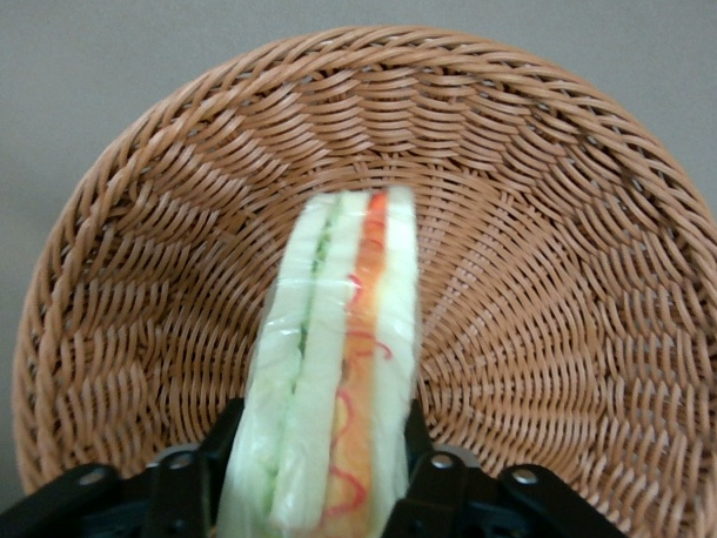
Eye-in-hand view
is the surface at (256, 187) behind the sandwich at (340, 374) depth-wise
Yes
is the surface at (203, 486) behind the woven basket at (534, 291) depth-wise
No
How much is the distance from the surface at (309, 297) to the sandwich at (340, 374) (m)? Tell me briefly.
The Euclidean distance from the surface at (309, 297) to the sandwich at (340, 374) measures 0.032 m.
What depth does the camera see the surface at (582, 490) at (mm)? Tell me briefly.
Along the camera's viewing axis, the surface at (582, 490) is 221 mm out.
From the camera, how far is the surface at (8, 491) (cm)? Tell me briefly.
The surface at (8, 491) is at a depth of 23.8 cm.
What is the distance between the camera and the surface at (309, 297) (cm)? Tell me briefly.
The surface at (309, 297) has a depth from the camera of 15.6 cm.
